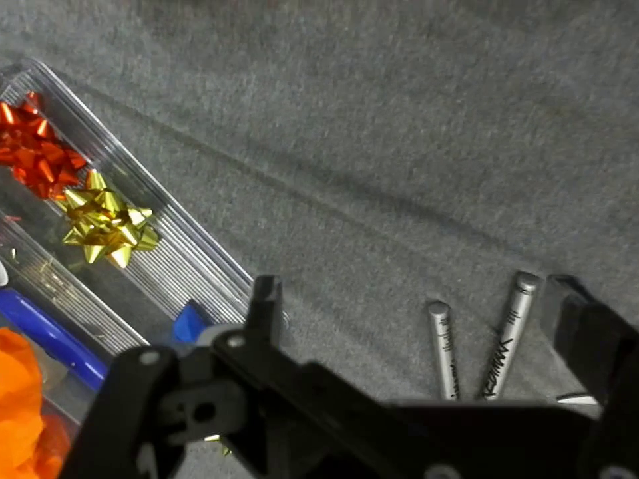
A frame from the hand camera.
Of the red bow seen at [30, 147] and the spot at pixel [401, 358], the one in front from the camera's view is the red bow seen at [30, 147].
The distance from the camera to the spot at pixel [367, 120] comes out to 29.7 centimeters.
The shiny gold bow seen at [108, 219] has a depth from the camera of 33.9 centimeters.
Comparing how far the spot at pixel [606, 74] and the spot at pixel [8, 278] are from the camera, the farther is the spot at pixel [8, 278].
The estimated depth of the spot at pixel [353, 223] from the camera is 33.1 centimeters.
The Euclidean distance from the spot at pixel [8, 278] to the shiny gold bow seen at [108, 219] measures 8.7 centimeters.
Between the spot at pixel [314, 90] and the spot at pixel [423, 444], the lens is nearest to the spot at pixel [423, 444].
The 3D distance between the spot at pixel [367, 120] and the red bow seen at [30, 147] comes to 21.7 centimeters.
